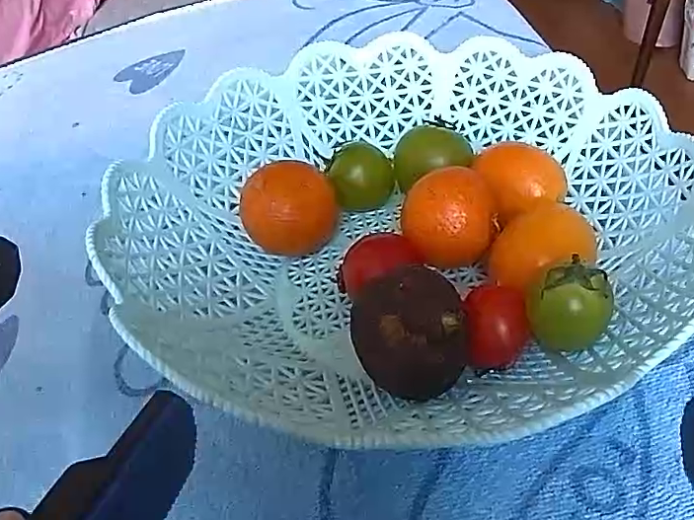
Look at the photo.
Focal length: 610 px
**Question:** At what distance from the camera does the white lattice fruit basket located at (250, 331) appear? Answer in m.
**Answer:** From the viewpoint of this photo, the white lattice fruit basket located at (250, 331) is 0.21 m away.

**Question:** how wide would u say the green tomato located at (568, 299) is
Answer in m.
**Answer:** The estimated width of the green tomato located at (568, 299) is 0.03 m.

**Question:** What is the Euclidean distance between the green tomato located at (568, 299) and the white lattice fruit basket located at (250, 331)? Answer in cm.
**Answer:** The distance separating the green tomato located at (568, 299) and the white lattice fruit basket located at (250, 331) is roughly 11 cm.

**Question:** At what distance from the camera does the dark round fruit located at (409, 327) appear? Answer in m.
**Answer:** The distance between the lens and the dark round fruit located at (409, 327) is 0.18 m.

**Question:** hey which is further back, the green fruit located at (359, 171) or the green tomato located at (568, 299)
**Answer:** Comparing the green fruit located at (359, 171) with the green tomato located at (568, 299), the object at greater depth is the green fruit.

